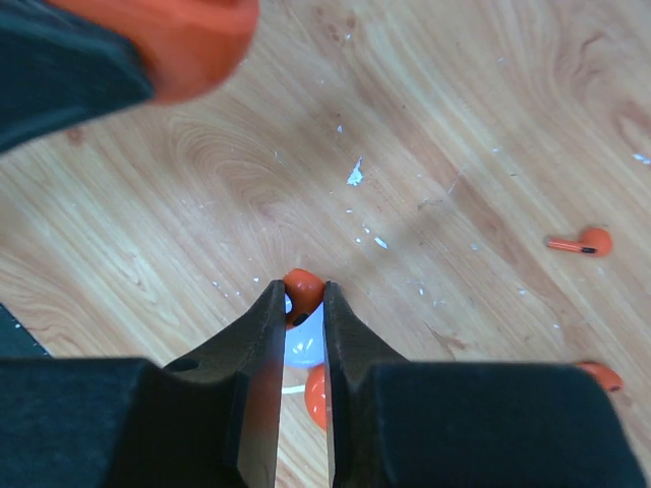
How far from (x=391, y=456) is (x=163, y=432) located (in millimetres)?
24

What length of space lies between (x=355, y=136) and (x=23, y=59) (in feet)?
0.596

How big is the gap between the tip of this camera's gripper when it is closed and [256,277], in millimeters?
100

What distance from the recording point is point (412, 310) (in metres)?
0.239

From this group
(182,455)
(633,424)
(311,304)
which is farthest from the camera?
(633,424)

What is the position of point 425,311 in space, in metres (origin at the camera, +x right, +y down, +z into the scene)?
(0.062, 0.042, 0.239)

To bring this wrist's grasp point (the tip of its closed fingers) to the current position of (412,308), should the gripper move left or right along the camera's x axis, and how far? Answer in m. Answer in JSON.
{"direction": "right", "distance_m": 0.061}

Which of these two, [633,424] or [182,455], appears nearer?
[182,455]

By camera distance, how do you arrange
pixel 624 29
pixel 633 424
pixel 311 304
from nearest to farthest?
pixel 311 304 < pixel 624 29 < pixel 633 424

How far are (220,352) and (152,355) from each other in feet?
0.650

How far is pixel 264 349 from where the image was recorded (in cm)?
8.6

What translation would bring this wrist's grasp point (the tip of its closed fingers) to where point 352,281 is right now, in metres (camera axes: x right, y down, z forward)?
(0.024, 0.004, 0.090)

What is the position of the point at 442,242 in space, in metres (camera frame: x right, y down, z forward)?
(0.071, 0.001, 0.233)

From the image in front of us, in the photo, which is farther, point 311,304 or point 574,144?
point 574,144

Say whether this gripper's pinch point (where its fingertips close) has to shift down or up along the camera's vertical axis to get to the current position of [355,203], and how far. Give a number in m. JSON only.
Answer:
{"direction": "up", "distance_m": 0.042}

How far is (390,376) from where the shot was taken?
0.034 m

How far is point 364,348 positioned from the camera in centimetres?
8.6

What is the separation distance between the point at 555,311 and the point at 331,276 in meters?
0.135

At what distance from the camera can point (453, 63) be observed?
22.0 centimetres

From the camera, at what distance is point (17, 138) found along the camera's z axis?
7.6 centimetres

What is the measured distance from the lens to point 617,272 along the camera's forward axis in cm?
22.8

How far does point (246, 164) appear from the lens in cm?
23.5

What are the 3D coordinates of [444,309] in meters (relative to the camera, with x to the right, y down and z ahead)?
(0.073, 0.041, 0.238)

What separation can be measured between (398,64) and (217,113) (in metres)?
0.108

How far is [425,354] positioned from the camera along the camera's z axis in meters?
0.242

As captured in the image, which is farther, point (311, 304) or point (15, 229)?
point (15, 229)

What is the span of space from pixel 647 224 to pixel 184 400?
0.890 ft
